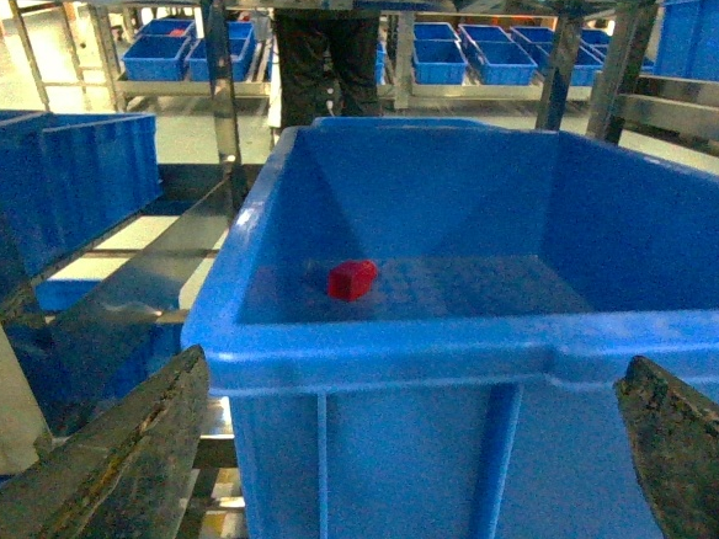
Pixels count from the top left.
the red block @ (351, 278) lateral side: left
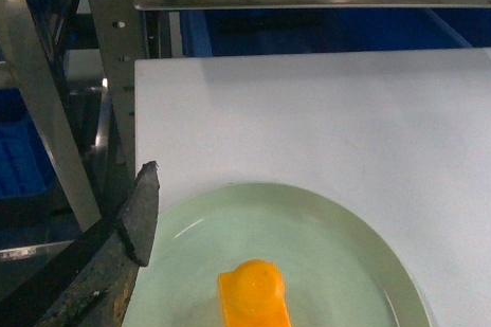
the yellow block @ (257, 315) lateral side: left
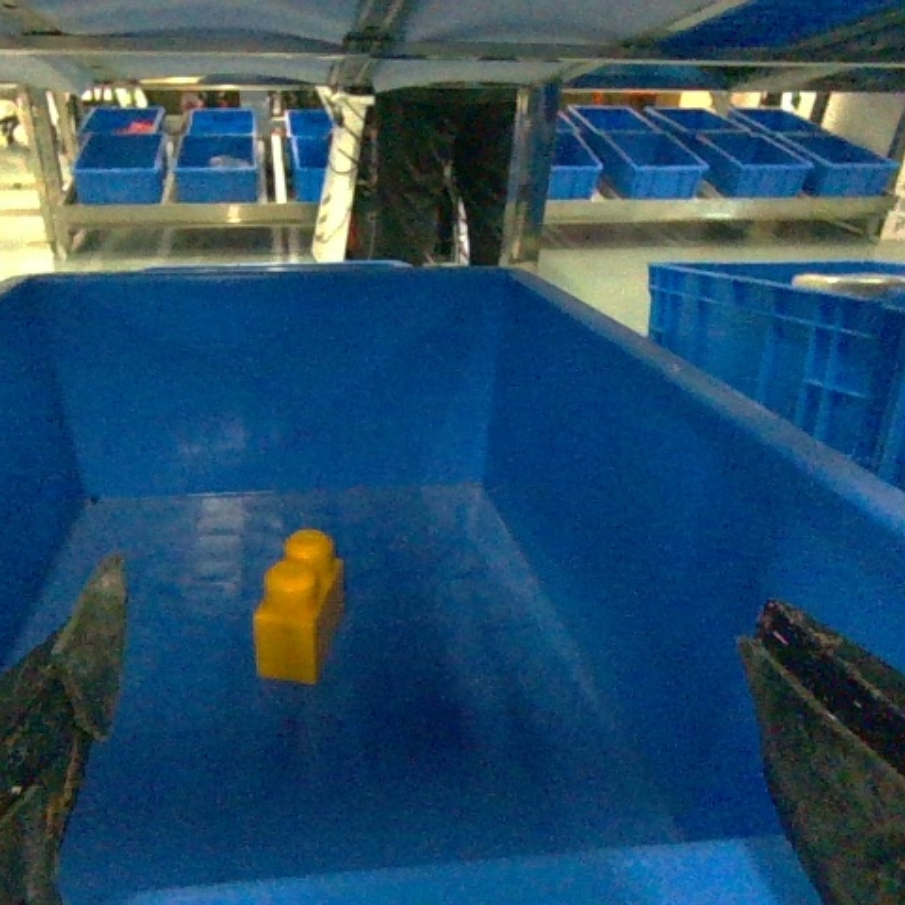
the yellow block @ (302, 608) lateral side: left
